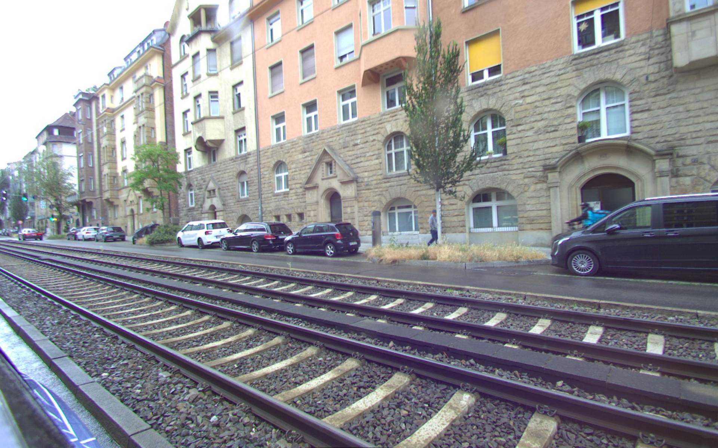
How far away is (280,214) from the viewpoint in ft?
81.4

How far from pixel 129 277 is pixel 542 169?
14.6m

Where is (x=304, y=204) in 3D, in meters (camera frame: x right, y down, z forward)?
(-3.04, -1.15, 23.24)

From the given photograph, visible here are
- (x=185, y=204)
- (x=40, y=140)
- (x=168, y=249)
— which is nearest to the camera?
(x=168, y=249)

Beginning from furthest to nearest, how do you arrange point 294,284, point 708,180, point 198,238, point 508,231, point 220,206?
point 220,206 → point 198,238 → point 508,231 → point 708,180 → point 294,284

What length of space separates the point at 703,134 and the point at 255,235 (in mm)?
17435

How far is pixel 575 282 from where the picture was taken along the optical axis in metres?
9.33

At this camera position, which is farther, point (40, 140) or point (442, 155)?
point (40, 140)

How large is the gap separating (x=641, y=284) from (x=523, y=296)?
6.38m

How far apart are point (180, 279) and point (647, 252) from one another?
38.7ft

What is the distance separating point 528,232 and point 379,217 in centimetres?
612

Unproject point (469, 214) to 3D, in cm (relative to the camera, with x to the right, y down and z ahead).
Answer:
(518, -37, 1663)

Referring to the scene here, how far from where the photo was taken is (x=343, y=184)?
20.7m

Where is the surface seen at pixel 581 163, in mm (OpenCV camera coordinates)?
(8230, -2069, 13448)

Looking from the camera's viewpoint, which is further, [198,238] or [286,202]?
[286,202]

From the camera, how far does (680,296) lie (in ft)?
21.7

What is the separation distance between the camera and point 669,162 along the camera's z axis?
11.7 metres

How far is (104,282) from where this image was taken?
33.6ft

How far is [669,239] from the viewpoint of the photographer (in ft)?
27.1

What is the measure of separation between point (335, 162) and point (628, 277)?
15285mm

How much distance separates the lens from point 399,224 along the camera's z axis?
63.8ft

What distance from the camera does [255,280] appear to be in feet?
34.4

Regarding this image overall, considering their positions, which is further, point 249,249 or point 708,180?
point 249,249
